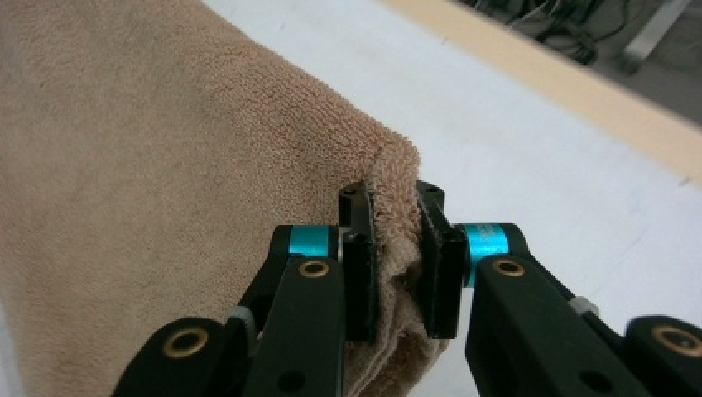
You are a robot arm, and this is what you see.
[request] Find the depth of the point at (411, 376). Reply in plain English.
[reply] Judging by eye, the point at (411, 376) is 0.095m from the camera.
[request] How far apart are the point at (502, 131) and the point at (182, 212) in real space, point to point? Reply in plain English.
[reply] Measured in 3D, the distance from the point at (502, 131) to the point at (182, 212) is 0.212m.
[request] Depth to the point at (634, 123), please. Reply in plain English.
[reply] The estimated depth of the point at (634, 123) from the camera is 0.257m.
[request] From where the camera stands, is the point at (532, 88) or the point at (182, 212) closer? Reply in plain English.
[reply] Looking at the point at (532, 88) and the point at (182, 212), the camera sits closer to the point at (182, 212).
